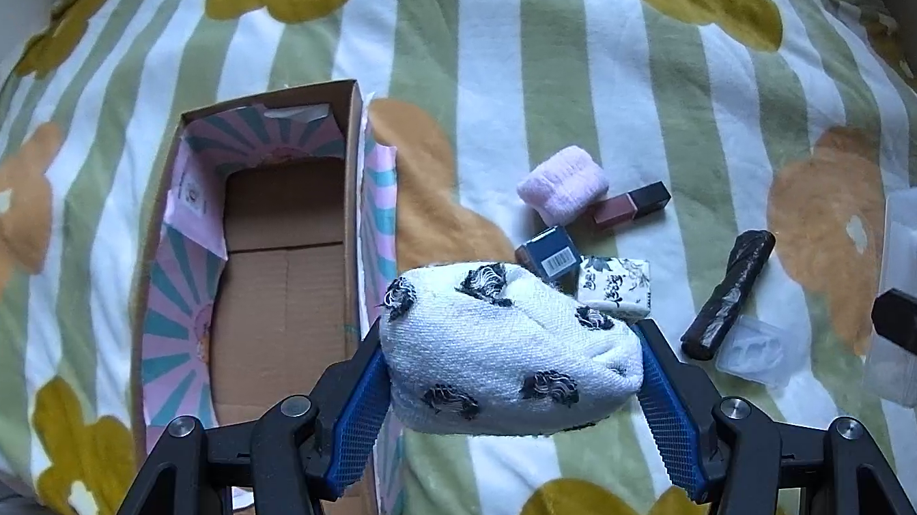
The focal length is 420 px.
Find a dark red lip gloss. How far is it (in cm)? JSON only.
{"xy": [630, 207], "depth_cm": 39.2}
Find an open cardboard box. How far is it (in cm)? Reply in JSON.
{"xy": [278, 279], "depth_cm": 34.3}
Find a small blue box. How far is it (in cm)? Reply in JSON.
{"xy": [552, 255], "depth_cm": 36.1}
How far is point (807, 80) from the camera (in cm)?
44.7
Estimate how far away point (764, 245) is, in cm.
37.4
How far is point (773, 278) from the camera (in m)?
0.37
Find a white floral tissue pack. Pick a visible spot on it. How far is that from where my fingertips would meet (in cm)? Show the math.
Where the fingertips would meet: pixel (512, 332), depth ≈ 13.1 cm
White floral tissue pack: pixel (616, 282), depth ≈ 36.4 cm
Ahead = object depth − fingertip depth = 36.4 − 13.1 = 23.3 cm
Right of the fingertips ≈ 9.2 cm
Down from the fingertips ≈ 1.8 cm
Total distance = √(ahead² + right² + down²) = √(23.3² + 9.2² + 1.8²) = 25.1 cm
